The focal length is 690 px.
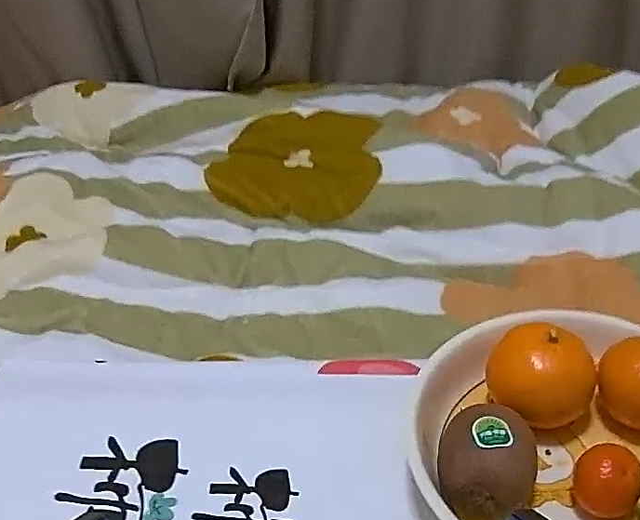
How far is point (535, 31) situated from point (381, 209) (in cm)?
68.4

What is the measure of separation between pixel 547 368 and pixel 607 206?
1.903ft

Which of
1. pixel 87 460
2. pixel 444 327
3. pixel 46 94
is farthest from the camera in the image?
pixel 46 94

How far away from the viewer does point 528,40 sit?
132.1 centimetres

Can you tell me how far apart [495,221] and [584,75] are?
47.9 cm

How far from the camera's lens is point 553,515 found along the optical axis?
1.023ft

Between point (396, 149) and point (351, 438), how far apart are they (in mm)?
635

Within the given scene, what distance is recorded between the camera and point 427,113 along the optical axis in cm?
118.4

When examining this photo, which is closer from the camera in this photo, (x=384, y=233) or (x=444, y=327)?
(x=444, y=327)

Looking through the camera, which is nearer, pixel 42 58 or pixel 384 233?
pixel 384 233

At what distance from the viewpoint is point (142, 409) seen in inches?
15.53

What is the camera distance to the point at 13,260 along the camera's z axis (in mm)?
862

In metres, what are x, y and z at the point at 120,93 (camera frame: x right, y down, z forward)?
(-0.365, -0.316, 1.229)

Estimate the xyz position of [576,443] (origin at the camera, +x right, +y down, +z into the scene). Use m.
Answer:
(0.141, 0.096, 0.351)

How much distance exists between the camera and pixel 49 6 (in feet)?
4.08

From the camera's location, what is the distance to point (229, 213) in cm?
94.0

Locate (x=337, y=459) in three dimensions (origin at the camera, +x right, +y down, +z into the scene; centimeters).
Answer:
(0.9, 10.5, 35.8)

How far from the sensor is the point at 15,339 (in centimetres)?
75.2

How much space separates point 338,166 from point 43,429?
646mm

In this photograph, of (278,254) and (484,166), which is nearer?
(278,254)

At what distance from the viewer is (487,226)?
845 millimetres

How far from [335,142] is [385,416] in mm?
661

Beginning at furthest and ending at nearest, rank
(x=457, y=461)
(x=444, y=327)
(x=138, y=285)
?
(x=138, y=285)
(x=444, y=327)
(x=457, y=461)
